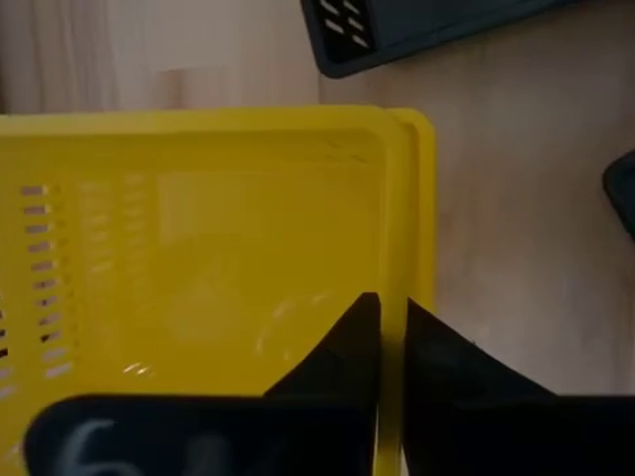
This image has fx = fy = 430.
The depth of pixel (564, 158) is 7.0 in.
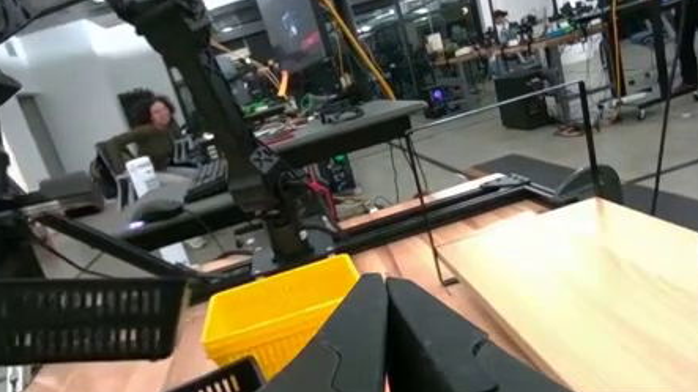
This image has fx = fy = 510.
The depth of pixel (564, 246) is 21.0 in.
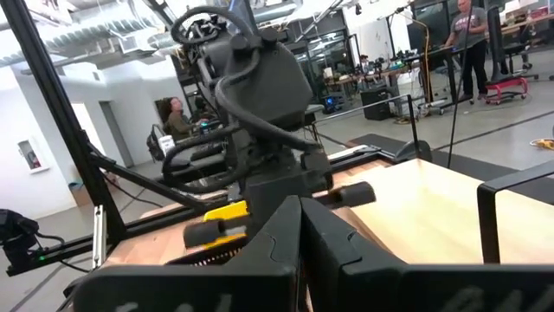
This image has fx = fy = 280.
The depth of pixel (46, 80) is 23.9 in.
